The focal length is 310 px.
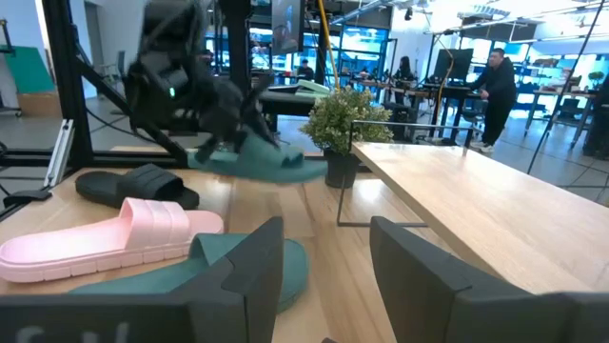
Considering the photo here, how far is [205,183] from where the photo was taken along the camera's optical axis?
66.0cm

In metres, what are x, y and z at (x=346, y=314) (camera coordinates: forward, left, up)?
(0.330, -0.048, -0.152)

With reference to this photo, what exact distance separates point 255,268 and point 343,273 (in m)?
0.354

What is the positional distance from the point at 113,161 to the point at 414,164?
0.659 meters

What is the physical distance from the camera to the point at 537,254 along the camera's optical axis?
21.1 cm

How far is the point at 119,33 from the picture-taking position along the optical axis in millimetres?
4364

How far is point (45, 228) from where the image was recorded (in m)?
0.449

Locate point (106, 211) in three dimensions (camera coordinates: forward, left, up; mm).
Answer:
(511, 328, -62)

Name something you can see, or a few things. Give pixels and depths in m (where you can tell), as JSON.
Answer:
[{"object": "shelf board", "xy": [476, 206], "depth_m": 0.282}, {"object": "potted plant", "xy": [344, 121]}, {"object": "teal slide", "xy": [257, 159], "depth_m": 0.483}]

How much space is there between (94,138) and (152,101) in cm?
54.2

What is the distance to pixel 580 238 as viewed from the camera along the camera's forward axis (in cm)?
23.7

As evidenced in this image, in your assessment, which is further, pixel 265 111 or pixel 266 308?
pixel 265 111

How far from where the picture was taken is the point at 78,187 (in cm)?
54.5

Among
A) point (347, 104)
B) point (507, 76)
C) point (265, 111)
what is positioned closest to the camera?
point (347, 104)

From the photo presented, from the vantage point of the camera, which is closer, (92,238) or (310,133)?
(92,238)

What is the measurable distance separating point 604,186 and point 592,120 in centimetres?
113.2

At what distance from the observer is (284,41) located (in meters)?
1.067

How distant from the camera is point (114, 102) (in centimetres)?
66.8
